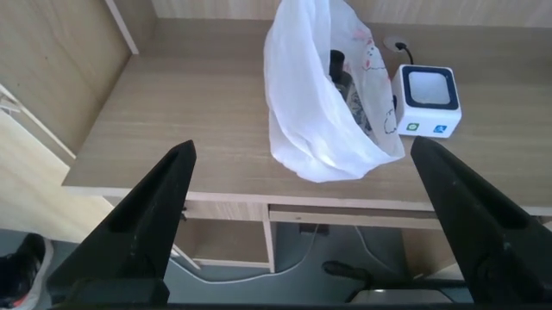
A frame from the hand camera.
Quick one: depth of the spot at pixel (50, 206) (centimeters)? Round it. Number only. 73
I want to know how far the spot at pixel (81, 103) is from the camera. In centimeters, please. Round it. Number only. 51
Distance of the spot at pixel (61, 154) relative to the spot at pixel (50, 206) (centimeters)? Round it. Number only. 34
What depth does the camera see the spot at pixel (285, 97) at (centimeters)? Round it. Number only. 41
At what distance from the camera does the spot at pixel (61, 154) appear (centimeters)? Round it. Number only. 49
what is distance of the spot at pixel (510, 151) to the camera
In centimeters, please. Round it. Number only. 48
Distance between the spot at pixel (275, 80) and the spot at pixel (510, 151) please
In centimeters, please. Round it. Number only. 42
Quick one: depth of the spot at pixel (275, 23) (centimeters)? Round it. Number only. 44
